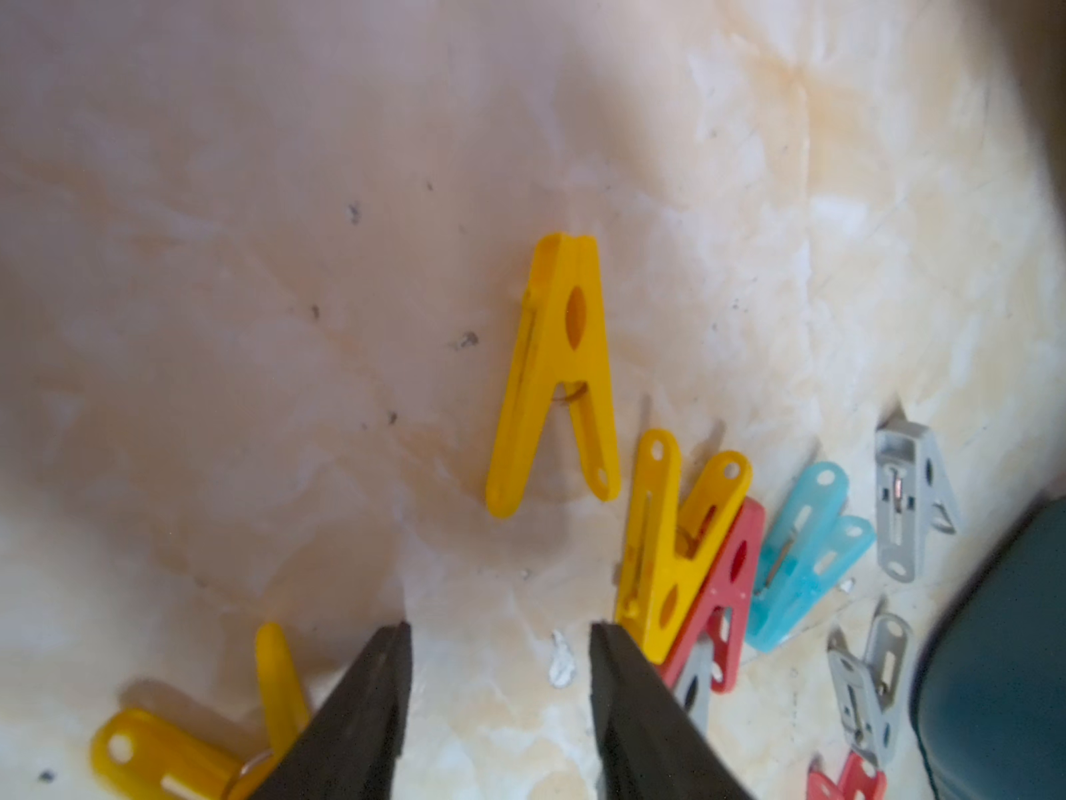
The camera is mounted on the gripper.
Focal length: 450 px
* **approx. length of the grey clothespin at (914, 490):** 5.2 cm
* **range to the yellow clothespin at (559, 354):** 9.1 cm
